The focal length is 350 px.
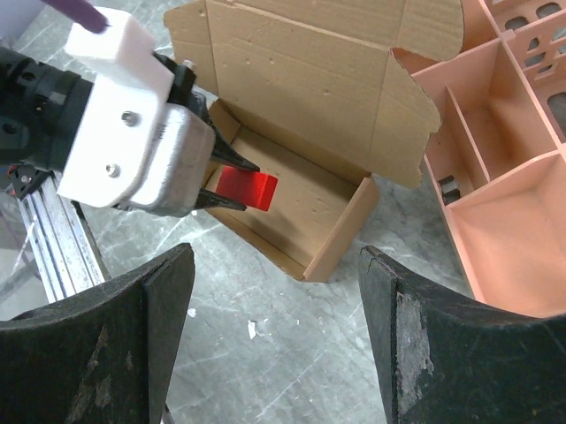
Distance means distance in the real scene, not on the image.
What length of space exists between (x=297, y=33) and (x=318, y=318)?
225 millimetres

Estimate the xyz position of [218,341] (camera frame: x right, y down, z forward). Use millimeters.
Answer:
(-68, 127, 333)

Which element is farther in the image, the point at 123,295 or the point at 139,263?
the point at 139,263

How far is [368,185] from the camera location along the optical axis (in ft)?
0.861

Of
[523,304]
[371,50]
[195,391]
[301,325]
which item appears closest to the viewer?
[371,50]

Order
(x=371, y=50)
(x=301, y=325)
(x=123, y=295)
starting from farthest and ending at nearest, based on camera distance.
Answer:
(x=301, y=325), (x=371, y=50), (x=123, y=295)

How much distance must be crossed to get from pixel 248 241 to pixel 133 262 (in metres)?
0.189

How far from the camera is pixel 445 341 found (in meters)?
0.071

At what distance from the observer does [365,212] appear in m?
0.292

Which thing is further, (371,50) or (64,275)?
(64,275)

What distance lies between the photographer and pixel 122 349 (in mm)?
85

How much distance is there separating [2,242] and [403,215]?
0.574 m

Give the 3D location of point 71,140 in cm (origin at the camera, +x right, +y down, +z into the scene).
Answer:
(-11.8, -3.7, 18.6)

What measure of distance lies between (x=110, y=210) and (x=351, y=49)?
14.20 inches

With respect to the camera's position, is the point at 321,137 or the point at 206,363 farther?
the point at 206,363

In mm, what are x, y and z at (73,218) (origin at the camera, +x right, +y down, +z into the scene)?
(-290, 12, 464)

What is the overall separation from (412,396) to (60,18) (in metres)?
0.787

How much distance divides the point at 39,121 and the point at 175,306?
0.133 meters

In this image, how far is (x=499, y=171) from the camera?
26.5cm

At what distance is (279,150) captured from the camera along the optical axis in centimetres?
35.7

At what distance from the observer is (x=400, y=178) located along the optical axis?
0.761ft

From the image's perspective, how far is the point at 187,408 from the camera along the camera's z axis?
330 millimetres

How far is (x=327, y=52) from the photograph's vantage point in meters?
0.227
